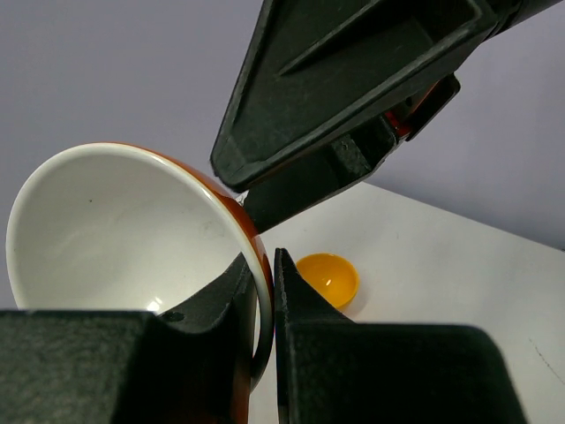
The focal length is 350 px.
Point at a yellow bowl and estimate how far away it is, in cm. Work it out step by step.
Position in the image: (327, 271)
Edge pixels: (311, 255), (353, 296)
Apparent size = √((353 − 311)² + (296 − 255)²) = 59 px
Physical size ≈ 9.8 cm
Depth = focal length × physical size ÷ apparent size = 350 × 9.8 ÷ 59 = 58.1 cm
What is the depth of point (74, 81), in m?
0.476
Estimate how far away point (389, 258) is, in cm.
63.6
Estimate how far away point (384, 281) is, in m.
0.599
